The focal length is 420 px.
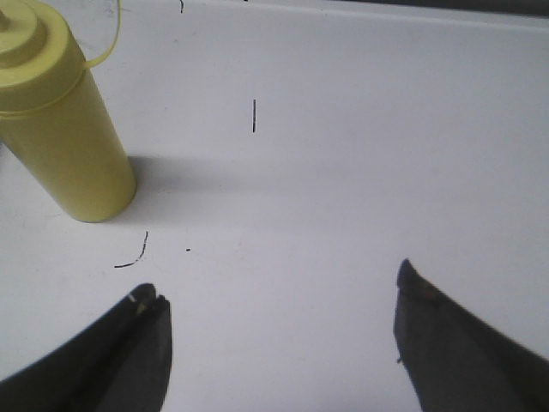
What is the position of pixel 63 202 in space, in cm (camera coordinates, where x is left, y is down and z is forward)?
(15.3, 0.5, 31.3)

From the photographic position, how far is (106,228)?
0.341 metres

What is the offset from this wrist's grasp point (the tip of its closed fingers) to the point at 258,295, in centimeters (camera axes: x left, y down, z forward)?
(1.3, 4.5, 21.1)

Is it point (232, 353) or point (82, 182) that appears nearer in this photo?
point (82, 182)

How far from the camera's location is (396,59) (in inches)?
17.71

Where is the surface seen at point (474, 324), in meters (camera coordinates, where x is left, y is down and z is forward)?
(-0.041, 0.026, 0.085)

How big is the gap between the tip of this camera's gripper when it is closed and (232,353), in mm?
210

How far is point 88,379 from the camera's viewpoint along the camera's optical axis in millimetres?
72

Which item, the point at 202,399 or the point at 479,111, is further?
the point at 479,111

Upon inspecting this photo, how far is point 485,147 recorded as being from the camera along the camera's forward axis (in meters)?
0.408

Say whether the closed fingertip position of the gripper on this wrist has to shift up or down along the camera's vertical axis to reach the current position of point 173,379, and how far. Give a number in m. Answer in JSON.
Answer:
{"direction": "down", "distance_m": 0.096}

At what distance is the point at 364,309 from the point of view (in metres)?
0.329

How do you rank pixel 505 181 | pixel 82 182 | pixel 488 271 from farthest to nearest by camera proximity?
pixel 505 181
pixel 488 271
pixel 82 182

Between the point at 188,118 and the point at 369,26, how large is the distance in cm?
23.0

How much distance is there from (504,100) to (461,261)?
0.191 metres

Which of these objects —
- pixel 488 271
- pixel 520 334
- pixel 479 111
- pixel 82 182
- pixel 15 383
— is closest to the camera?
pixel 15 383

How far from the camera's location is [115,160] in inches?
11.78

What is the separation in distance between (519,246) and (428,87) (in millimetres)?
178

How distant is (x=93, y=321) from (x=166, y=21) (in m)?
0.306

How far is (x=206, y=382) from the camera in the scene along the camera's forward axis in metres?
0.297

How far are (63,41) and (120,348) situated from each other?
0.179 m

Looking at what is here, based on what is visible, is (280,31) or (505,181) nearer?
(505,181)

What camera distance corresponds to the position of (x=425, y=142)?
0.405 meters

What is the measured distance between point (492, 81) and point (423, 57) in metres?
0.076

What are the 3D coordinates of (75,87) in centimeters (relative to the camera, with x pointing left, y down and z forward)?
(10.3, -5.7, 22.3)

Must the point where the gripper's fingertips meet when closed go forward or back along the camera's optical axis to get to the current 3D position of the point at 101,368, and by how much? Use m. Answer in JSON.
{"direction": "back", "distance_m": 0.040}

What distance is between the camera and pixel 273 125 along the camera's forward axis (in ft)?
1.311
